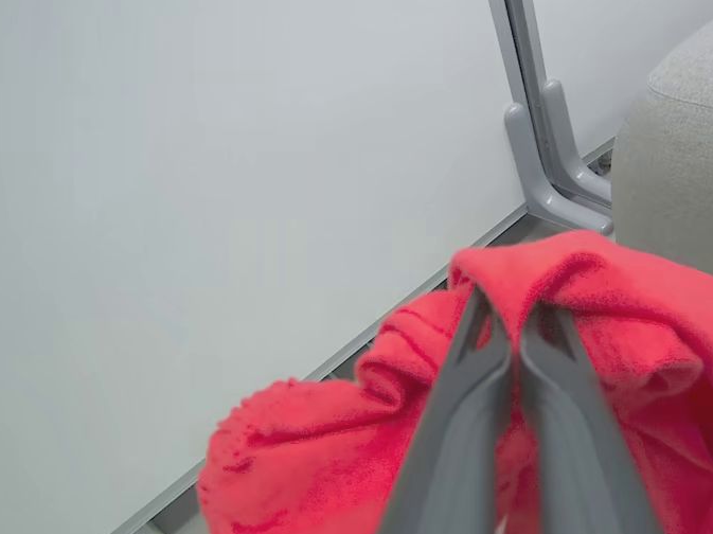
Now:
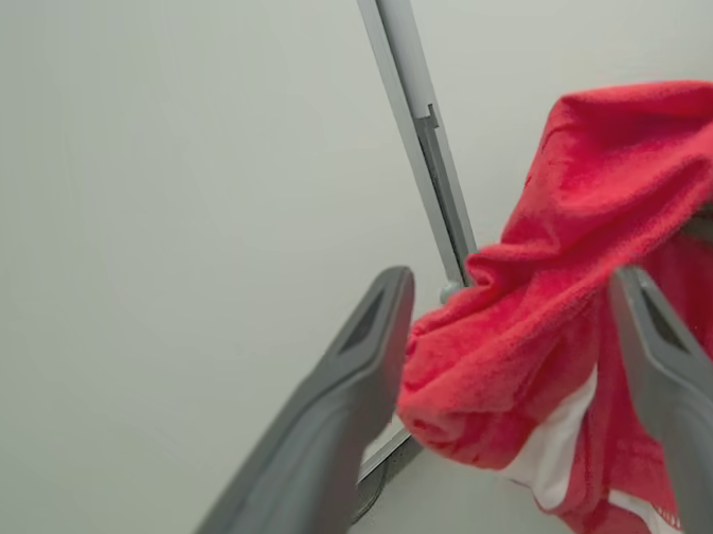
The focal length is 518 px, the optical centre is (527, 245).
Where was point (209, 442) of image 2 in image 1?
[276, 252]
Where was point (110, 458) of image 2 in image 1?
[182, 260]
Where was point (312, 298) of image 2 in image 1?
[371, 111]
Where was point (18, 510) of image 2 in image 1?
[98, 304]
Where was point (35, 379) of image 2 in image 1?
[98, 175]
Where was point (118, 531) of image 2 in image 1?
[196, 330]
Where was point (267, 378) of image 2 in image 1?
[330, 193]
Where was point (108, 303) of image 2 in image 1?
[163, 97]
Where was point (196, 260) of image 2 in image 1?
[250, 56]
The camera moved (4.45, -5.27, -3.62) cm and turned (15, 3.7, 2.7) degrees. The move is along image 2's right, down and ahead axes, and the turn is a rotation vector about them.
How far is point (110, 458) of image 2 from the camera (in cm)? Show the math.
In image 1: (182, 260)
Lens distortion: too large to triangulate
Depth ~ 49.9 cm
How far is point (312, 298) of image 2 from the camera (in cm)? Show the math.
In image 1: (371, 111)
Lens distortion: small
Corrected for the turn = (371, 111) rotated by (-15, -3.7, -2.7) degrees = (336, 256)
Disparity in y = 256 - 298 = -42 px
Pixels from centre = 256 - 245 = 11 px
Depth = (focal length * move down - pixels from centre * move ahead) / disparity = (518 * (-5.27) - 11 * (-3.62)) / (-42) = (-2729.86 - (-39.82)) / (-42) = -2690.04 / (-42) = 64.0 cm
